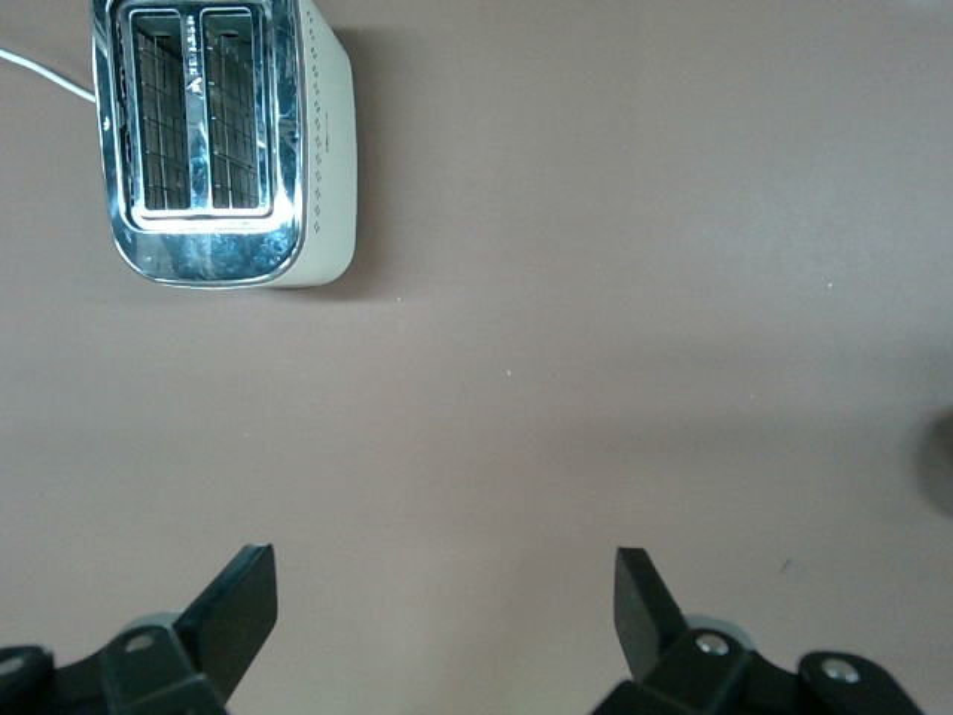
1. What's the left-right and up-down distance between where the gripper is pointing and the toaster seen at column 227, row 97, in centimeters?
18.9cm left, then 24.5cm up
2. How much does the wrist need to advance for the fingertips to be even with the toaster seen at column 227, row 97, in centimeters?
30.6cm
